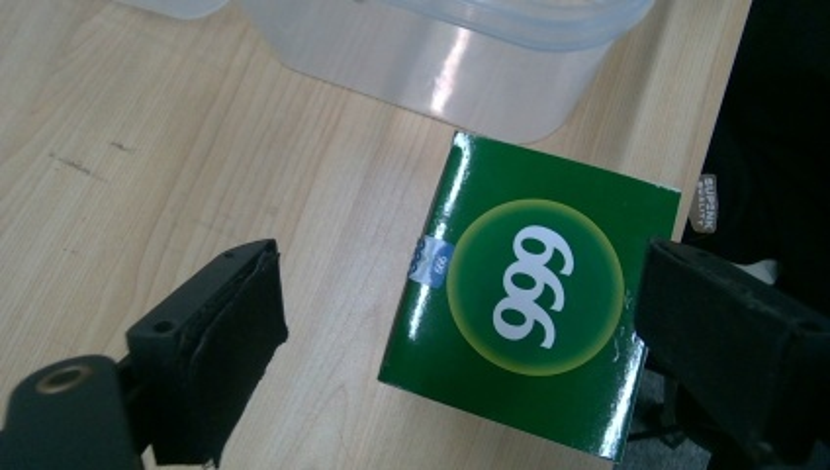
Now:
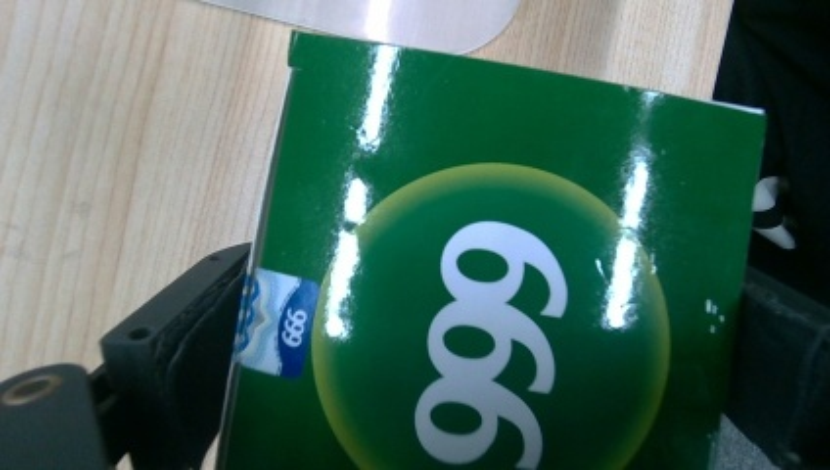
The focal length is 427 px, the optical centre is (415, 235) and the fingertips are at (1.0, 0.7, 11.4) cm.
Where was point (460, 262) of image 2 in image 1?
[523, 243]
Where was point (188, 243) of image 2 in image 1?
[335, 241]
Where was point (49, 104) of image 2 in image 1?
[265, 146]
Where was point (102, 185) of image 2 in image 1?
[287, 198]
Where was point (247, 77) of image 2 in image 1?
[388, 142]
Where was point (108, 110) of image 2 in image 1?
[299, 153]
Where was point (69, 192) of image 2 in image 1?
[267, 200]
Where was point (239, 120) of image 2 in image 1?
[379, 167]
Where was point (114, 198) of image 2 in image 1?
[293, 207]
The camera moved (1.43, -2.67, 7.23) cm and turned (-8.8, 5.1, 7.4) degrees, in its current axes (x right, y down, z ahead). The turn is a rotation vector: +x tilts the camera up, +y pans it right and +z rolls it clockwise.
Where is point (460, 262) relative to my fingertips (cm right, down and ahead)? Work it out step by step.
In image 1: (523, 243)
Lens distortion: small
With the camera's turn undone = (523, 243) rotated by (8.8, -5.1, -7.4) degrees = (480, 166)
Shift in y = 166 - 262 = -96 px
Pixels from centre = 166 - 235 = -69 px
Depth = (focal length * move down - pixels from centre * move ahead) / shift = (427 * (-2.67) - (-69) * 7.23) / (-96) = (-1140.09 - (-498.87)) / (-96) = -641.22 / (-96) = 6.7 cm
Right of the camera = (x - centre x) * depth / focal length = (460 - 415) * 6.7 / 427 = 0.7 cm
Down from the camera = (y - centre y) * depth / focal length = (262 - 235) * 6.7 / 427 = 0.4 cm
Offset = (right, down, depth) - fingertips = (0.7, 0.4, 6.7) - (1.0, 0.7, 11.4) = (-0.3, -0.3, -4.7) cm
Would the fingertips close on that exact spot? maybe
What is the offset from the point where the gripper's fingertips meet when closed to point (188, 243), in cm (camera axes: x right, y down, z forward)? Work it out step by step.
In image 1: (335, 241)
Lens distortion: small
With the camera's turn undone = (335, 241) rotated by (8.8, -5.1, -7.4) degrees = (291, 188)
Shift in x = 291 - 188 = 103 px
Pixels from centre = 291 - 415 = -124 px
Depth = (focal length * move right - pixels from centre * move ahead) / shift = (427 * 1.43 - (-124) * 7.23) / 103 = (610.61 - (-896.52)) / 103 = 1507.13 / 103 = 14.6 cm
Right of the camera = (x - centre x) * depth / focal length = (188 - 415) * 14.6 / 427 = -7.8 cm
Down from the camera = (y - centre y) * depth / focal length = (243 - 235) * 14.6 / 427 = 0.3 cm
Offset = (right, down, depth) - fingertips = (-7.8, 0.3, 14.6) - (1.0, 0.7, 11.4) = (-8.8, -0.4, 3.2) cm
Would the fingertips close on that exact spot? no
